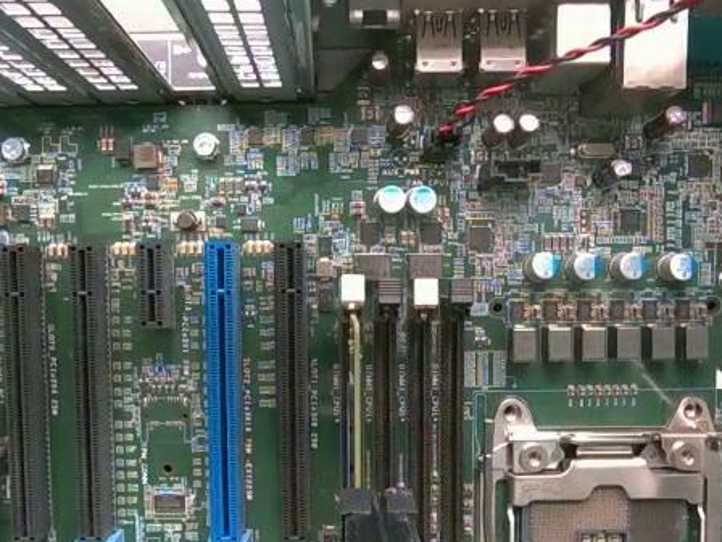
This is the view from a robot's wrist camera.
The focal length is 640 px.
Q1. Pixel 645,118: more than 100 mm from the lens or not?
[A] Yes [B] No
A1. A

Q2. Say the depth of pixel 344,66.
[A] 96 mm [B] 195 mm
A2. B

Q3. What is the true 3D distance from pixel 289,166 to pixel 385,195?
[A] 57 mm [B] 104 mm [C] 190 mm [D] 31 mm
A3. D

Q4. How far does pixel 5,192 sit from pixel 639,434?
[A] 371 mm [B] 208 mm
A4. B

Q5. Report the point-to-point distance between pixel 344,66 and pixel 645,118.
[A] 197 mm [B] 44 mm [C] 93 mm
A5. C

